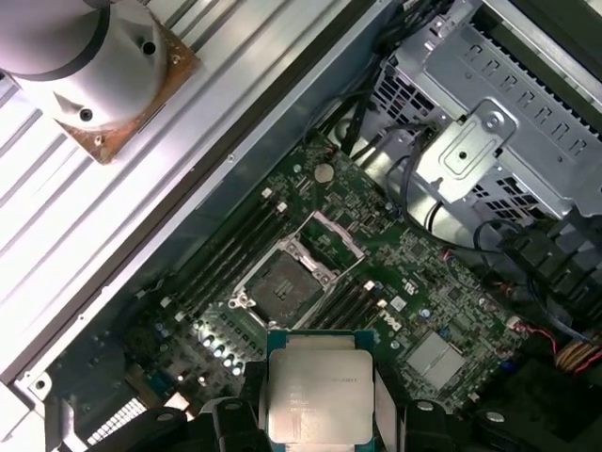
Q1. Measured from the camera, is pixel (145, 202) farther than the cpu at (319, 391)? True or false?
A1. true

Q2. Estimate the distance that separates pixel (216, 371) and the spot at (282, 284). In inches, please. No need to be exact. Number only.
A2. 4

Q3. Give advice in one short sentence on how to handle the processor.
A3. Hold it by its edges and avoid touching the contacts on its underside.

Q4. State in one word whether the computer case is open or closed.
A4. open

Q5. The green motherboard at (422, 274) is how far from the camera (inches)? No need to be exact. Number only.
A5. 15

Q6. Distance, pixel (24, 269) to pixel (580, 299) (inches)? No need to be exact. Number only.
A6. 21

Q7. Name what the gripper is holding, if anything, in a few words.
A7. a computer processor (CPU)

